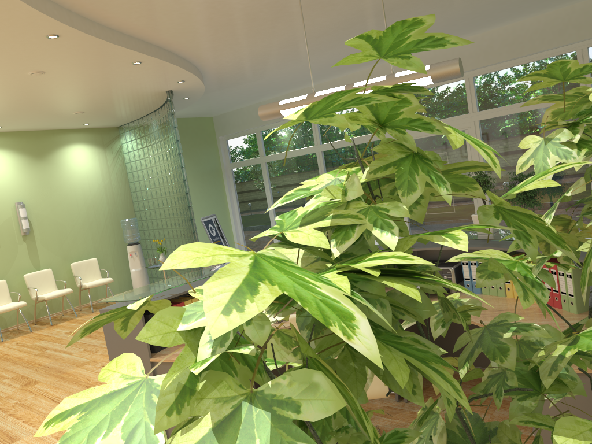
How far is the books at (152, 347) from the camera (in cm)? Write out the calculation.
Endpoints: (146, 310), (158, 352)
Real size ≈ 31.5 cm
Size in the image = √((158 - 146)² + (352 - 310)²) = 44 px
Focal length ≈ 510 px
Distance from the camera = focal length · real size / size in the image = 510 · 31.5 / 44 = 365.1 cm
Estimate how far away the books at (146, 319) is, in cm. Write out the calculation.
Endpoints: (146, 311), (160, 351)
Real size ≈ 31.6 cm
Size in the image = √((160 - 146)² + (351 - 311)²) = 42 px
Distance from the camera = focal length · real size / size in the image = 510 · 31.6 / 42 = 383.7 cm
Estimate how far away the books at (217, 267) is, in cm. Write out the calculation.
Endpoints: (210, 272), (225, 262)
Real size ≈ 14.6 cm
Size in the image = √((225 - 210)² + (272 - 262)²) = 18 px
Distance from the camera = focal length · real size / size in the image = 510 · 14.6 / 18 = 413.7 cm
